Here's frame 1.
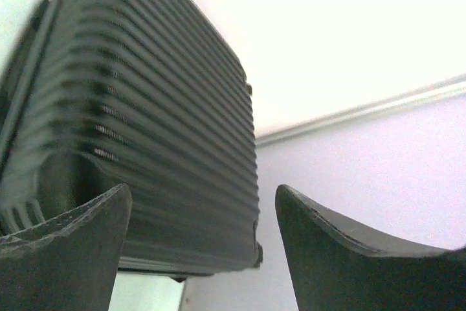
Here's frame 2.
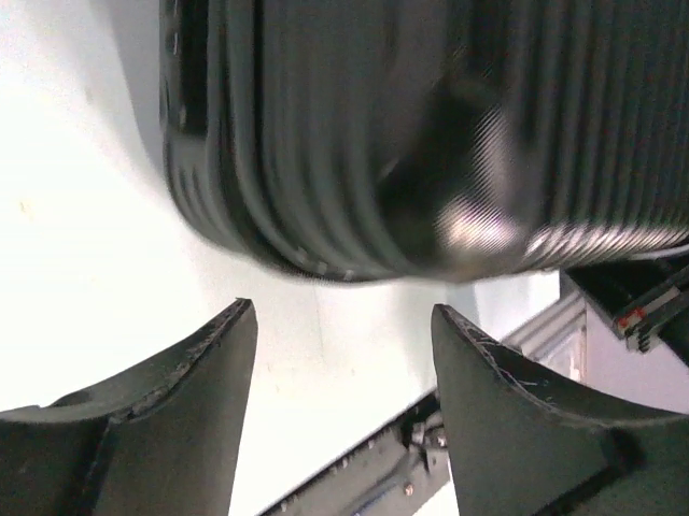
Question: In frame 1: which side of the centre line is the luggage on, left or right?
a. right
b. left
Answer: b

